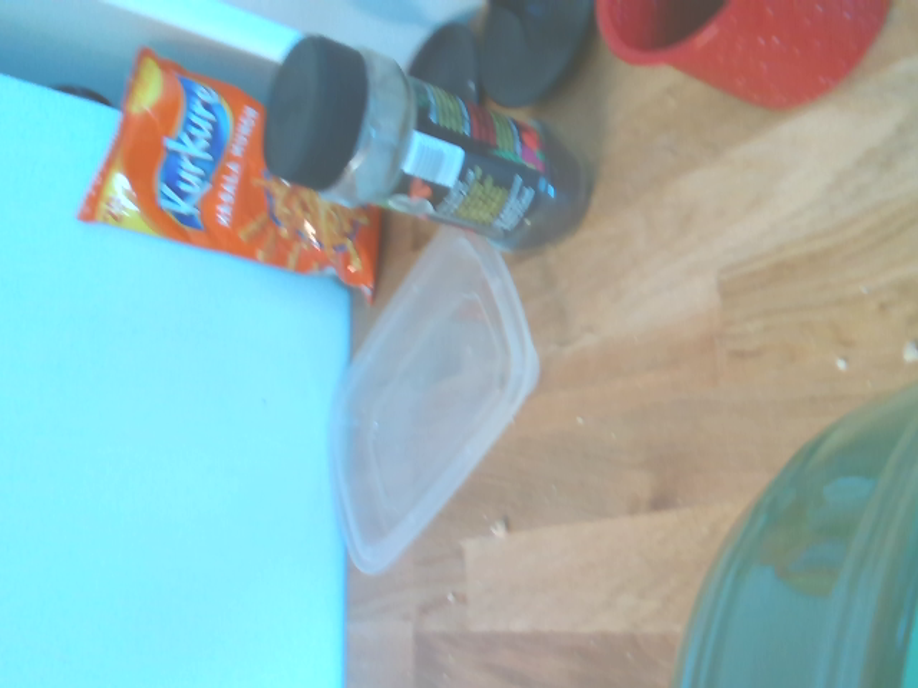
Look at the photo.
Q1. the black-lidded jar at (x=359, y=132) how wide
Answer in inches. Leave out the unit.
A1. 2.2

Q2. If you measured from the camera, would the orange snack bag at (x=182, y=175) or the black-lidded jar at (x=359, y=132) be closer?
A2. black-lidded jar

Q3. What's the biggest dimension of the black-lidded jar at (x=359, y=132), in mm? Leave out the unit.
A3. 159

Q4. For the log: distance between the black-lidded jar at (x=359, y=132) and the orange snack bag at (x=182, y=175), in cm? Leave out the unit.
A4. 26.6

